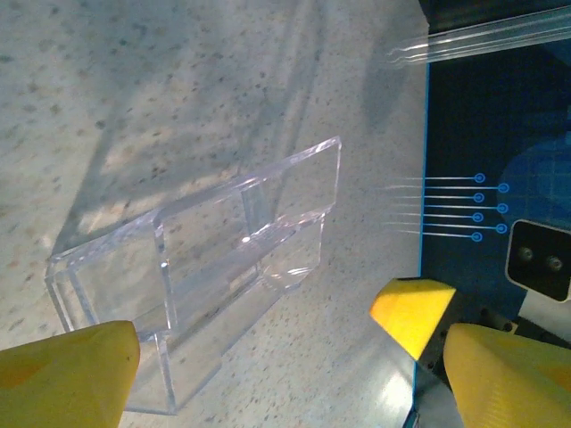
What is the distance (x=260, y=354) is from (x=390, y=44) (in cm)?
39.3

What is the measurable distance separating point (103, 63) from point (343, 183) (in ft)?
0.749

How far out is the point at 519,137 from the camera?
0.612m

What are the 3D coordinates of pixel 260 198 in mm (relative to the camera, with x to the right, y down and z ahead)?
(-15, -9, 211)

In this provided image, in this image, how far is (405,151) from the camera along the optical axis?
0.514m

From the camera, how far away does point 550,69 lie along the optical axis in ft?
1.930

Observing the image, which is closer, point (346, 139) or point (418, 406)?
point (346, 139)

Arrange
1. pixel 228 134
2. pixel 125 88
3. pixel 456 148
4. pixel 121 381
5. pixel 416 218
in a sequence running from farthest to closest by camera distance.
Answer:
pixel 456 148 > pixel 416 218 > pixel 228 134 > pixel 125 88 > pixel 121 381

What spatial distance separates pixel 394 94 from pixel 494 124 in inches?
11.78

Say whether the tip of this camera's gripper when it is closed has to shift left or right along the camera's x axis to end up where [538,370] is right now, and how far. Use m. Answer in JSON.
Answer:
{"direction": "right", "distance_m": 0.047}

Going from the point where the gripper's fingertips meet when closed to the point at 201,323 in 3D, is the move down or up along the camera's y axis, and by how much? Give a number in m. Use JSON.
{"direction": "down", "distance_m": 0.020}

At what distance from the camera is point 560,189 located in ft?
1.905

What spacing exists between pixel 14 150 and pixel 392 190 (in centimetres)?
42.2

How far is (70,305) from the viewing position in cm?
11.9

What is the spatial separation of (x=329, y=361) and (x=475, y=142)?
534 millimetres

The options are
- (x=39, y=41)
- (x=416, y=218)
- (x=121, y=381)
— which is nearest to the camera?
(x=121, y=381)

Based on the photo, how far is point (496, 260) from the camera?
0.630 m

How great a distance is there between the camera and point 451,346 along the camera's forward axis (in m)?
0.090

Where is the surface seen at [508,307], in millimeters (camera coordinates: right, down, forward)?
(403, 169, 619)

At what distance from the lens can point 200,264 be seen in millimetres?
171

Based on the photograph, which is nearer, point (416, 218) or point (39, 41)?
point (39, 41)

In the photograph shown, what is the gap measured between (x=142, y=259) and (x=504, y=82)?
2.333 ft

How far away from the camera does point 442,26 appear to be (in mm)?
628

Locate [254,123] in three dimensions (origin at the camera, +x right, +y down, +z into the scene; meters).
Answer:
(-0.018, -0.053, 0.204)

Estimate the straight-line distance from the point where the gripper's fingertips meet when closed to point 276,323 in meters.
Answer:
0.145

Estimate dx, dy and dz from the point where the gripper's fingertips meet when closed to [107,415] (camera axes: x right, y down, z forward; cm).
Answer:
(-4.3, 1.3, -1.3)

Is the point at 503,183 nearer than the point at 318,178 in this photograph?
No
